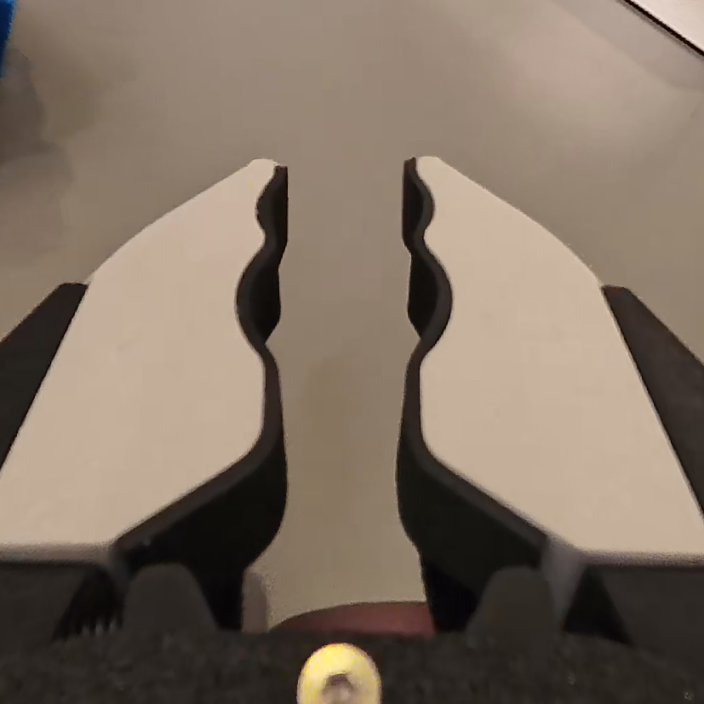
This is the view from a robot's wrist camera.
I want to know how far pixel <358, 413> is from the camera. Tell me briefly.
Estimated at 21.9 cm.
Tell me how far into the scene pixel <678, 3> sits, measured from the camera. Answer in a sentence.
It's 43.1 cm away.
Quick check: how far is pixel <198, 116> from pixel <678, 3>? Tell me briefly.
Just about 36.3 cm.
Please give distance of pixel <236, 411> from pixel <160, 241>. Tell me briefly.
Approximately 3.5 cm.
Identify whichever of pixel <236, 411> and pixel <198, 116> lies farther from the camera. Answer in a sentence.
Pixel <198, 116> is deeper.
